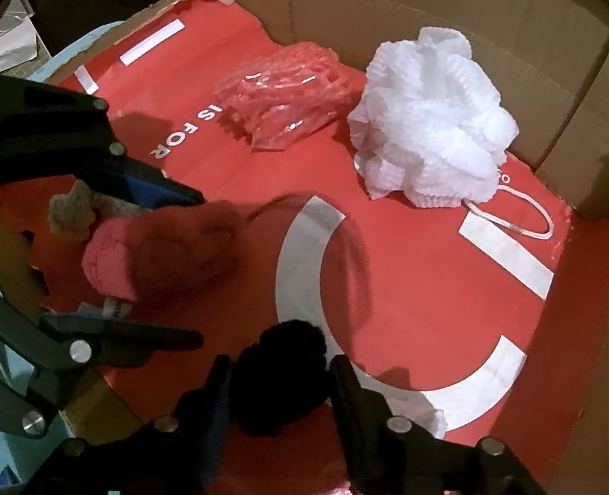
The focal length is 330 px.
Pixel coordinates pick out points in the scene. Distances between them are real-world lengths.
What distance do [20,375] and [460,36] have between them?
0.962ft

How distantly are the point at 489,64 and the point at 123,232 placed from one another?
213mm

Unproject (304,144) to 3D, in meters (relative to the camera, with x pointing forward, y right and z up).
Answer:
(0.182, 0.000, 0.060)

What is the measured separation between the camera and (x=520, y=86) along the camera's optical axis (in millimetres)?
143

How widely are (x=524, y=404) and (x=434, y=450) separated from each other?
0.091 metres

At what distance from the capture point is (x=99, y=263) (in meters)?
0.113

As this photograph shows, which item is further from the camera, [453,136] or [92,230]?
[92,230]

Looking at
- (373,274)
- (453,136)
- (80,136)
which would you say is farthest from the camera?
(373,274)

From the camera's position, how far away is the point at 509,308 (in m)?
0.140

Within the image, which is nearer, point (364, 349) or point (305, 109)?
point (364, 349)

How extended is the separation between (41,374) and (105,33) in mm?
227

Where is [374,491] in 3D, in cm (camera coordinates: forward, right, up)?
(5.8, 1.8, -5.5)

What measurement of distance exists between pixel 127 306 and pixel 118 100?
15.4cm

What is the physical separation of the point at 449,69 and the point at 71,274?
8.22 inches

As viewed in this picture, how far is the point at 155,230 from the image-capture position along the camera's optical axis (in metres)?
0.115

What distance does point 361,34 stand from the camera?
192 mm

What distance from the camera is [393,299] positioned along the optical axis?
0.143 metres

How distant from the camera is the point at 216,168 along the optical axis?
0.581ft

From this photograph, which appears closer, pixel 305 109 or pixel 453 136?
pixel 453 136

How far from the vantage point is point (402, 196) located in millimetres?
168

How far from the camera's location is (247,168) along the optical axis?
0.176 metres

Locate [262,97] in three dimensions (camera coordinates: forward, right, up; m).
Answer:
(0.146, -0.020, 0.074)

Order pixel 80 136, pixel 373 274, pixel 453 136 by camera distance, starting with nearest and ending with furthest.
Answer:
pixel 80 136, pixel 453 136, pixel 373 274
